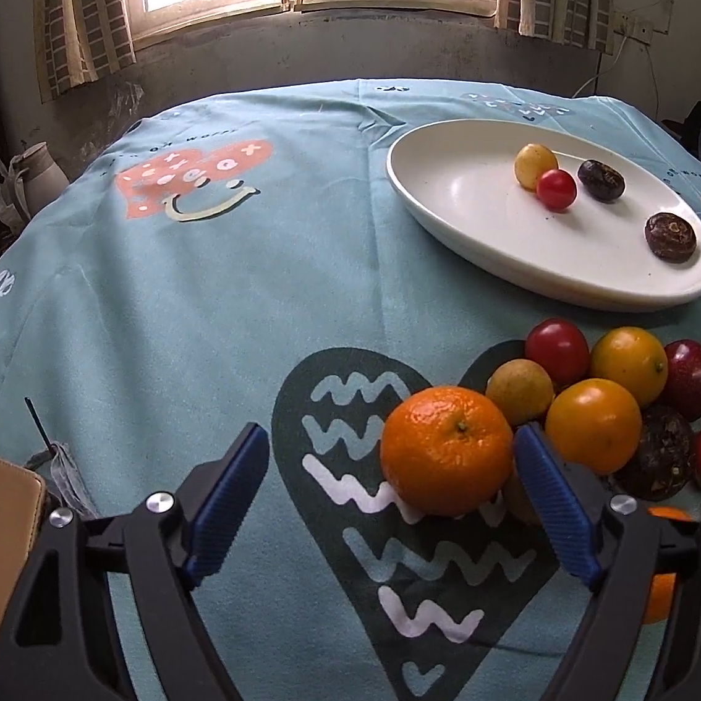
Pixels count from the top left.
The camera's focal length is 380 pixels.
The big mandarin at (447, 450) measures 4.3 centimetres across.
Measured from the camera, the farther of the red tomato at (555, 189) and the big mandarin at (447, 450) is the red tomato.
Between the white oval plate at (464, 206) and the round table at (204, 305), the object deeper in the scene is the white oval plate.
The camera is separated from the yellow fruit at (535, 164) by 25.8 centimetres.
